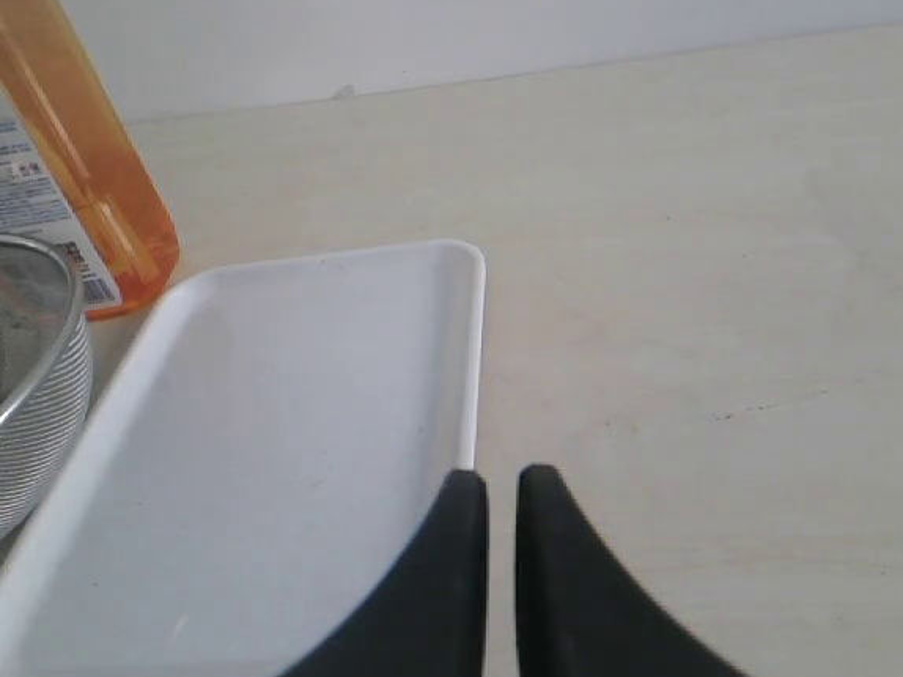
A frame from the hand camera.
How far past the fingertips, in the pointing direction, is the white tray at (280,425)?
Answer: 24 centimetres
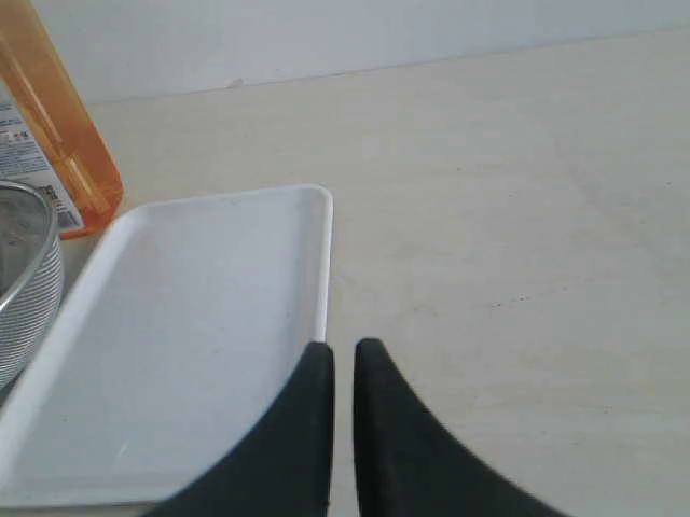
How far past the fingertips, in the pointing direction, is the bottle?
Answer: 32 centimetres
